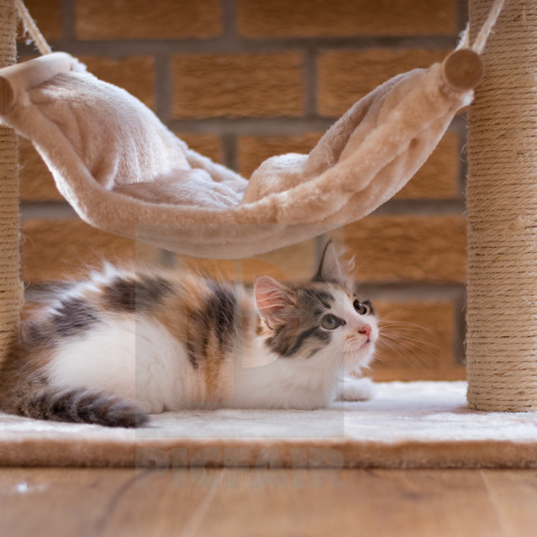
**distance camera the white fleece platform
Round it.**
84 cm

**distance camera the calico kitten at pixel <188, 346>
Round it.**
94 cm

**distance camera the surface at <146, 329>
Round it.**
93 cm

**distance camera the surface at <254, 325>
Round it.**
96 cm

